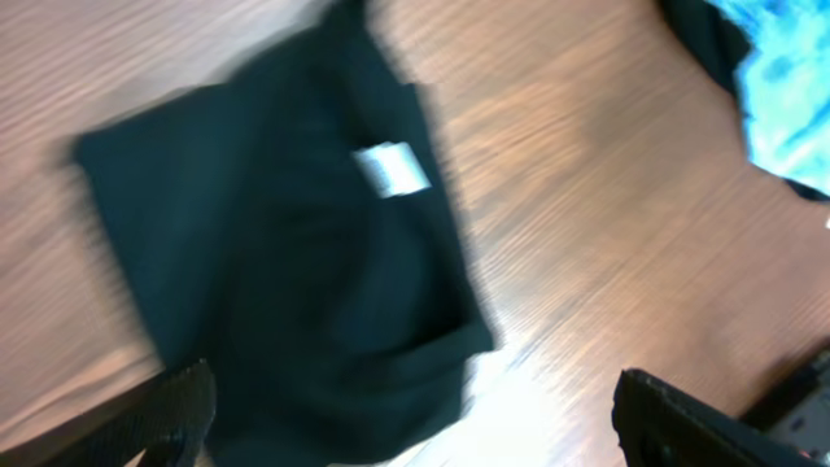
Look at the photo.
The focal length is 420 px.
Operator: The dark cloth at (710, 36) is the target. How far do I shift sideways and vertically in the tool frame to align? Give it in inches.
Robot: Right 8.6 in and up 2.7 in.
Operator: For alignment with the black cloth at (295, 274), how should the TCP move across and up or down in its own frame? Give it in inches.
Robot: Left 3.0 in and down 2.7 in.
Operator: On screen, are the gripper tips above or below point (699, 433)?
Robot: Above.
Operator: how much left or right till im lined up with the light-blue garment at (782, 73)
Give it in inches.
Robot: Right 11.2 in.
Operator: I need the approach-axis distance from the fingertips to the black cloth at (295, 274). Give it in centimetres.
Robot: 15.8 cm.
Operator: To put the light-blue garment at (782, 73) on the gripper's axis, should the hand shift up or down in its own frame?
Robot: Up.
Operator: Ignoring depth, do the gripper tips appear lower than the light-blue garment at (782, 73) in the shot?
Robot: Yes.
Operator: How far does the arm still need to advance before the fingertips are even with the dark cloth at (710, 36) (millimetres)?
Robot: 273 mm.
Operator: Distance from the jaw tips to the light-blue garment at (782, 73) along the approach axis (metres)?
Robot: 0.275 m.
